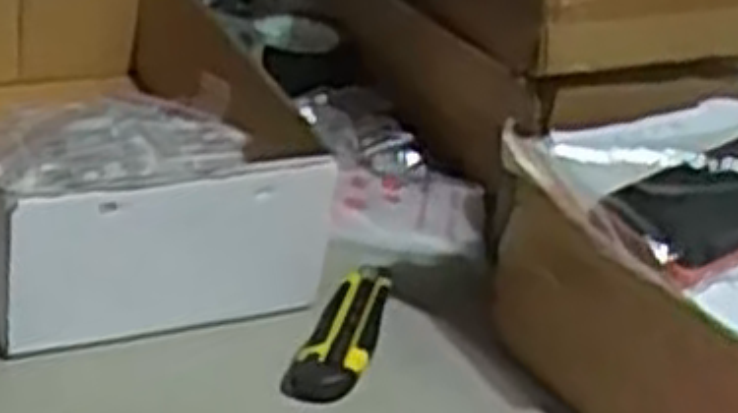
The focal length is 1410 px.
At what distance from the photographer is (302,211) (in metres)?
0.825

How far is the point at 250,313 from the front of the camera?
854 mm

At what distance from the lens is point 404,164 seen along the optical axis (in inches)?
40.90

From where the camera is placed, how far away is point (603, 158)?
824 millimetres

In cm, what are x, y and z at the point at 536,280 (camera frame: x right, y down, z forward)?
(9.8, 4.3, 83.4)

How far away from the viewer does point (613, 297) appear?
770 millimetres

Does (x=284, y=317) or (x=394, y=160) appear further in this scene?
(x=394, y=160)

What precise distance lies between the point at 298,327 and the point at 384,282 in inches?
2.60

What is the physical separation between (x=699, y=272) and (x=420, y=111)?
1.126 feet

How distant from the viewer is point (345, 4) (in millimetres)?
1070

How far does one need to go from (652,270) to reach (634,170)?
9.3 cm

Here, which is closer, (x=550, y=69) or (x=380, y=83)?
(x=550, y=69)

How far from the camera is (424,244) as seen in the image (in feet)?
3.058

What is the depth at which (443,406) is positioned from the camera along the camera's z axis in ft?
2.605

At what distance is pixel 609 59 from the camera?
943 millimetres

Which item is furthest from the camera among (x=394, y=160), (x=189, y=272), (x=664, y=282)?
(x=394, y=160)

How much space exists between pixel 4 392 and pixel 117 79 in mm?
331

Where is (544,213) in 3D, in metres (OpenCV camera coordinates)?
(0.099, 0.004, 0.806)

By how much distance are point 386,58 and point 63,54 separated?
0.240 meters

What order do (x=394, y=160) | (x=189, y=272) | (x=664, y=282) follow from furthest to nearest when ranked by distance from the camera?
(x=394, y=160), (x=189, y=272), (x=664, y=282)

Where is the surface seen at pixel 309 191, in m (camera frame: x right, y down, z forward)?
(-0.034, -0.009, 0.817)

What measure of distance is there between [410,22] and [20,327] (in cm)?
39.5

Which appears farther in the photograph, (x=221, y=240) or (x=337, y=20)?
(x=337, y=20)
